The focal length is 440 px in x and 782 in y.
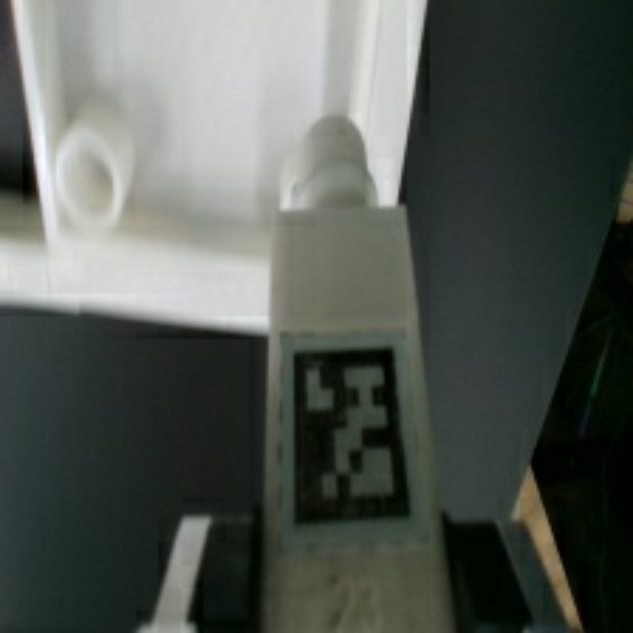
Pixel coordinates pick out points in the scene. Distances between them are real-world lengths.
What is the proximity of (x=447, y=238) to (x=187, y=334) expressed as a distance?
17.1 cm

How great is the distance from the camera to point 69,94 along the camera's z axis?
0.237 metres

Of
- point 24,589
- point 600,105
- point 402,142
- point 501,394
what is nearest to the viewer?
point 402,142

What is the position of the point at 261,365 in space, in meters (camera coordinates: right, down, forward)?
(-0.041, 0.021, 0.306)

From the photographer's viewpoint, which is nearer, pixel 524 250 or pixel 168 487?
pixel 524 250

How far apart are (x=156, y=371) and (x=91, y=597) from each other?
0.521 ft

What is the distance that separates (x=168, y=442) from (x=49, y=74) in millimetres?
158

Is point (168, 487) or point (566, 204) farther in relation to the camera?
point (168, 487)

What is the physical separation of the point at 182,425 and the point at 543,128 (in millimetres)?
259

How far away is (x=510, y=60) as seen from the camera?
246 mm

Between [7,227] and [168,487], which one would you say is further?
[168,487]

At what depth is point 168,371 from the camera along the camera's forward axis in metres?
0.303

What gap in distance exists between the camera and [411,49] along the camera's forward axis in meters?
0.213

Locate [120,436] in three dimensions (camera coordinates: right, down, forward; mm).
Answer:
(-144, 50, 320)

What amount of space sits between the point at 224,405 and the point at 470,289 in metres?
0.174

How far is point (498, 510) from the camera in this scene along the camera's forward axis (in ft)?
1.207

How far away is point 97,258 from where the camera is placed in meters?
0.244

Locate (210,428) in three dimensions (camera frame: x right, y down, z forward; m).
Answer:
(-0.080, 0.047, 0.322)

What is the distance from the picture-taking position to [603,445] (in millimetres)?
1094

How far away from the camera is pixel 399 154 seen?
0.230 meters

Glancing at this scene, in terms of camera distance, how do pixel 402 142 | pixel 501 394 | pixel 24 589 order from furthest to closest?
pixel 24 589
pixel 501 394
pixel 402 142

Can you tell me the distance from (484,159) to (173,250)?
0.595 ft

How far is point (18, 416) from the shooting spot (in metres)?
0.309
